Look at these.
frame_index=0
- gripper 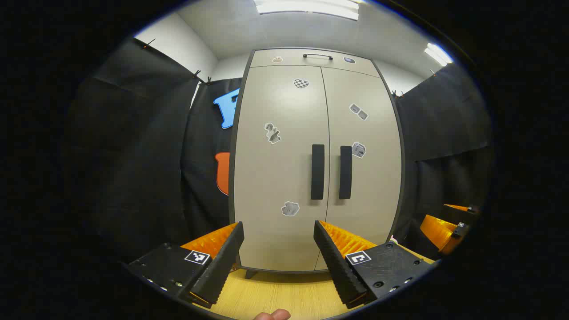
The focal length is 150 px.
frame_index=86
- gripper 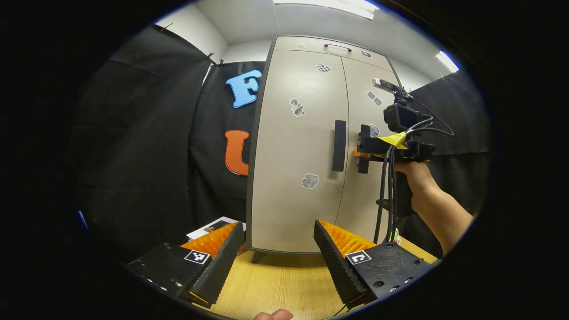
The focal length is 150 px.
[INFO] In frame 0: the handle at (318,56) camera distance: 14.4 in.
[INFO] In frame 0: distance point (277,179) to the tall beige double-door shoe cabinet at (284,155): 2.7 in.
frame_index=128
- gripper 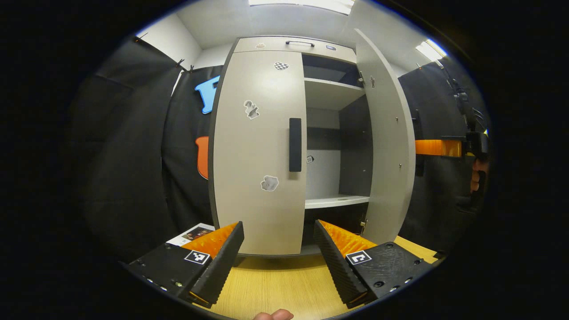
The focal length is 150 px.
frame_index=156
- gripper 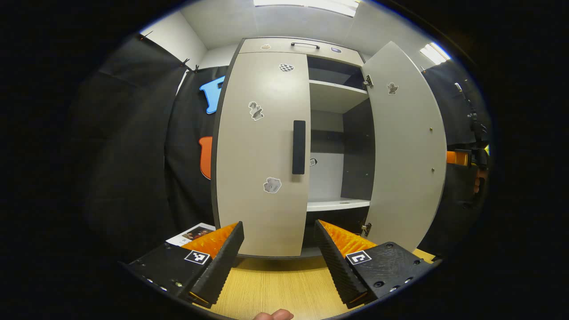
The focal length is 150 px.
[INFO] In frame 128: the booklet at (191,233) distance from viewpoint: 18.4 in.
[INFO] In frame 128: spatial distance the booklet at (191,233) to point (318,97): 33.5 in.
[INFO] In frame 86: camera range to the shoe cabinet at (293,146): 14.1 in.
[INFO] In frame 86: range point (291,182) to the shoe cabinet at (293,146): 4.2 in.
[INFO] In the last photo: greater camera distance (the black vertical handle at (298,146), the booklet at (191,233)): The booklet.
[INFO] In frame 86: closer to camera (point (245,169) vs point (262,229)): Point (262,229).
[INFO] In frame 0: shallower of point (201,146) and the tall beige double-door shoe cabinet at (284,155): The tall beige double-door shoe cabinet at (284,155).
